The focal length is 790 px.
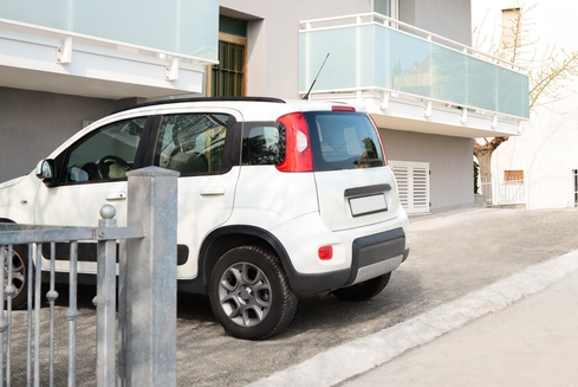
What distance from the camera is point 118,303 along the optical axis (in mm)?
3171

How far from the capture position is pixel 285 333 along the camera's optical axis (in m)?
6.60

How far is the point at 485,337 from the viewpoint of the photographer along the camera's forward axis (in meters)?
6.25

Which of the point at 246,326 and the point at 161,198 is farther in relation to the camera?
the point at 246,326

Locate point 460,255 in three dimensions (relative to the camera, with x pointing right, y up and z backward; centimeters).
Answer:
(224, -81, -1018)

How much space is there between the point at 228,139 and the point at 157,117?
796mm

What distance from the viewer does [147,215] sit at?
3.07 m

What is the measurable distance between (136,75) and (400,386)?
5.52 meters

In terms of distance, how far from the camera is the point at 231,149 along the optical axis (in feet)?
21.5

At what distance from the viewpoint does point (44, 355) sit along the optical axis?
19.8 ft

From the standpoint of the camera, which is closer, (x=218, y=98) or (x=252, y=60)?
(x=218, y=98)

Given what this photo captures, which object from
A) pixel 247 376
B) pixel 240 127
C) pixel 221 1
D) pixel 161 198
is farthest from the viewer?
pixel 221 1

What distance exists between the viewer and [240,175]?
646 centimetres

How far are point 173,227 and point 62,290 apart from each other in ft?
16.9

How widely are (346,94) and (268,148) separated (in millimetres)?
6698

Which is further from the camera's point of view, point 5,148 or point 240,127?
point 5,148

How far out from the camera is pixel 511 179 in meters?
27.1

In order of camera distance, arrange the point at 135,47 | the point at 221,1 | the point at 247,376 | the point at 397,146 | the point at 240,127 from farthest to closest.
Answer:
the point at 397,146 → the point at 221,1 → the point at 135,47 → the point at 240,127 → the point at 247,376

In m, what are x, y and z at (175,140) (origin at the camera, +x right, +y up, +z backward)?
(-0.95, 0.46, -6.91)

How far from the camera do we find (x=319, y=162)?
639 cm

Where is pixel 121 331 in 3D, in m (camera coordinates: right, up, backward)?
(-0.63, -0.52, -3.18)

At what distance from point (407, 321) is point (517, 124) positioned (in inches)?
485

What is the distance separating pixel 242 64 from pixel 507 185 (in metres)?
12.7
